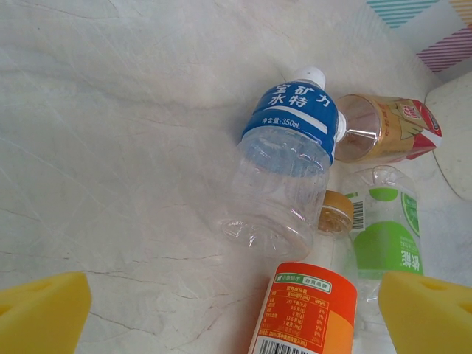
(1) In a coordinate system for this image where y increases upward, would the blue-labelled bottle at (274, 197) get a higher y value than the orange-label bottle at (307, 317)? Return JSON.
Solution: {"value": "yes"}
(2) Suppose the orange-label bottle at (307, 317) and a cup placed at the exact middle of the image trade positions. Which way does the orange-label bottle at (307, 317) travel, right or left? Return JSON.
Solution: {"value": "left"}
